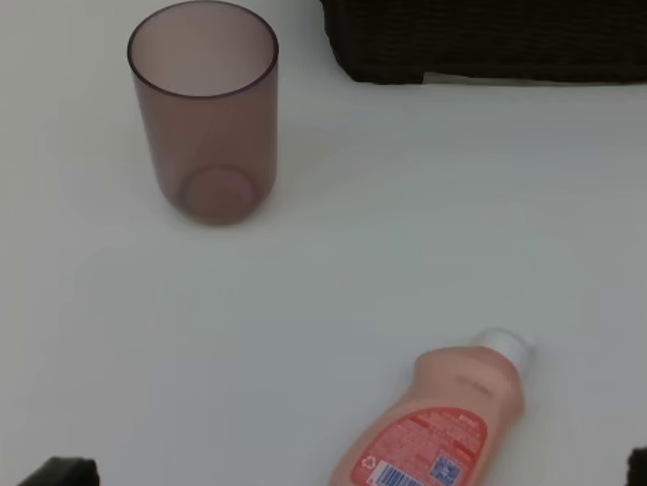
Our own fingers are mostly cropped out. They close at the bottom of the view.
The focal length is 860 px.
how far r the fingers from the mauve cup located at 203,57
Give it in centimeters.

35.1

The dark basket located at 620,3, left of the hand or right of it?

right

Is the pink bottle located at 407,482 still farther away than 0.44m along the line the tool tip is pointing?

no

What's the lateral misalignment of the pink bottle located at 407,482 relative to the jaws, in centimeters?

right: 2.7

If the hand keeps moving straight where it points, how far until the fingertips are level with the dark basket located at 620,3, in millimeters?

390

